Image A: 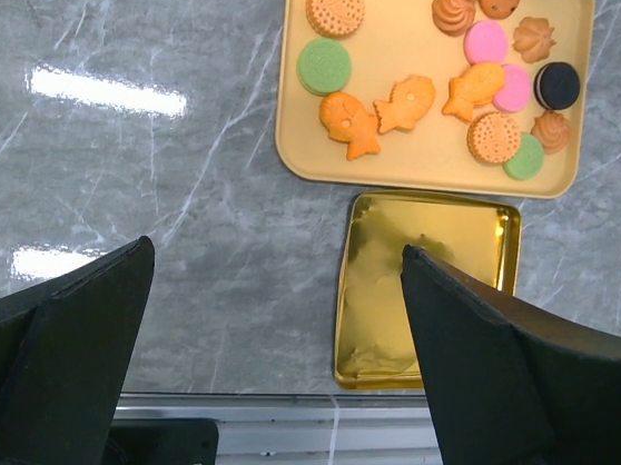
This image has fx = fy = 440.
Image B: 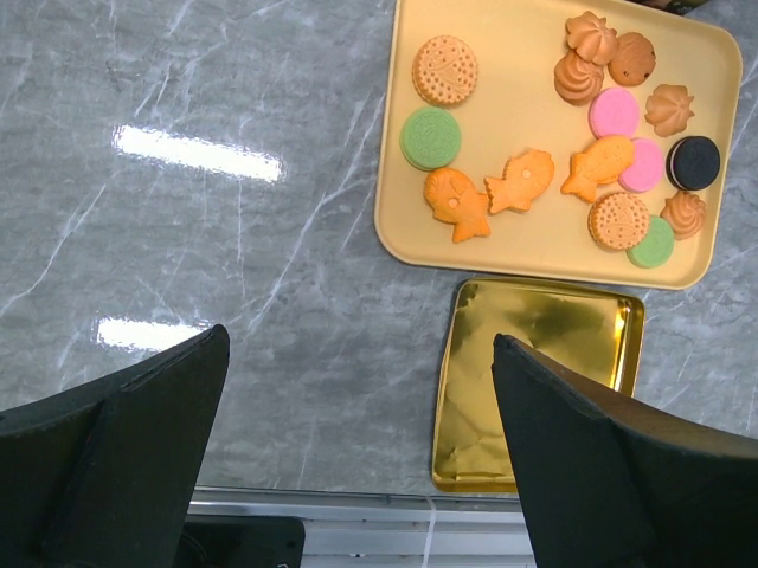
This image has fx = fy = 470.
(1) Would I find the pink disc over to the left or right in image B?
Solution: right
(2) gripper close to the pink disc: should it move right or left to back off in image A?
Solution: left
